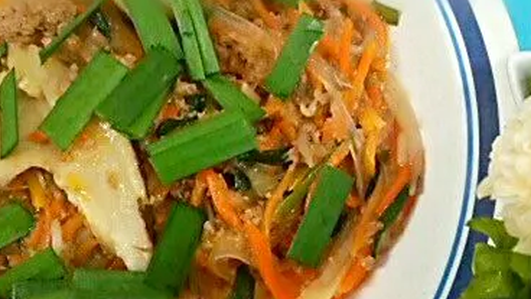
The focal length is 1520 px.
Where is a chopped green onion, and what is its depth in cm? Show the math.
Pixel: (202, 146)
Endpoints: (153, 165), (253, 127)
Size in pixels = √((253 − 153)² + (165 − 127)²) = 107 px
Physical size ≈ 3.1 cm
Distance = focal length × physical size / size in pixels = 1520 × 3.1 / 107 = 44.0 cm
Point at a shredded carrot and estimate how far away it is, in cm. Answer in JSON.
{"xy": [270, 266], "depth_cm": 44.4}
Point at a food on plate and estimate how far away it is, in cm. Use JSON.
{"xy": [129, 165], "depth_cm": 44.1}
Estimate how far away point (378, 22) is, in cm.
43.2
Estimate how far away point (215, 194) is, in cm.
44.4
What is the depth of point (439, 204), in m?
0.42
